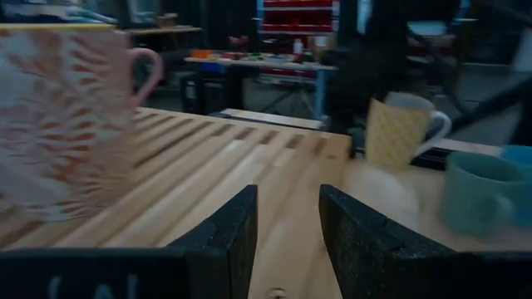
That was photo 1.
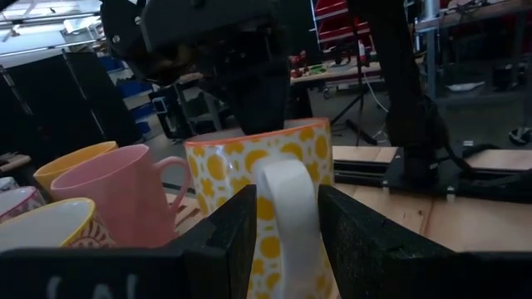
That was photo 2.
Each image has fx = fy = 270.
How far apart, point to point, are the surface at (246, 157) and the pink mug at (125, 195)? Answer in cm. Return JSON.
{"answer_cm": 16.1}
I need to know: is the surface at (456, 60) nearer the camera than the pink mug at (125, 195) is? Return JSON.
{"answer": false}
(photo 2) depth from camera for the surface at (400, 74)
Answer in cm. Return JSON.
{"answer_cm": 41.4}
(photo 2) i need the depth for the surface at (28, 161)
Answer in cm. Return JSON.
{"answer_cm": 199.3}
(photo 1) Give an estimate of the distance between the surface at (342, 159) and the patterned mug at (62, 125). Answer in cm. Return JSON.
{"answer_cm": 19.5}
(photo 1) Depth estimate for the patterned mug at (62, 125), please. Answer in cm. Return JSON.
{"answer_cm": 13.2}
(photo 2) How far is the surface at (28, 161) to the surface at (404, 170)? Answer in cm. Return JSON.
{"answer_cm": 253.0}
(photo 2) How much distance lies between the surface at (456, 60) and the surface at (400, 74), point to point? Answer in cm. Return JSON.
{"answer_cm": 318.0}
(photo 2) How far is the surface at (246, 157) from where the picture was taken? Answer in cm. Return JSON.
{"answer_cm": 11.9}
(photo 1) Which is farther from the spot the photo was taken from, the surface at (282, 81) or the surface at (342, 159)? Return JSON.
{"answer": "surface at (282, 81)"}
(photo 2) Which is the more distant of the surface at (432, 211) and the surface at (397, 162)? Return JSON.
{"answer": "surface at (397, 162)"}
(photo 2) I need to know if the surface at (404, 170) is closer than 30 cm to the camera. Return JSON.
{"answer": false}
